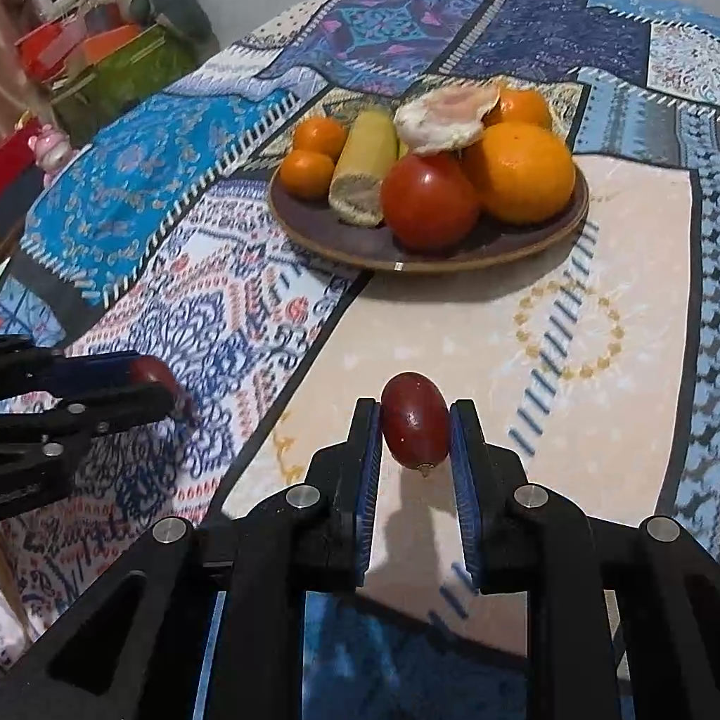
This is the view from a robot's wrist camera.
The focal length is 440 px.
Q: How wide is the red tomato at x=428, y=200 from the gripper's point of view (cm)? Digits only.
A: 4.3
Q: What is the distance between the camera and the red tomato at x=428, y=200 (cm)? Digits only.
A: 19.2
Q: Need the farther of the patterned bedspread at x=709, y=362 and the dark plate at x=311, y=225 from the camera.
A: dark plate
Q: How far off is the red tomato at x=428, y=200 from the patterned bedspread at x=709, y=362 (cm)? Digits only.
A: 15.4
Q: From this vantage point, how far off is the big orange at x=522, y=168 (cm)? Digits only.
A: 20.5
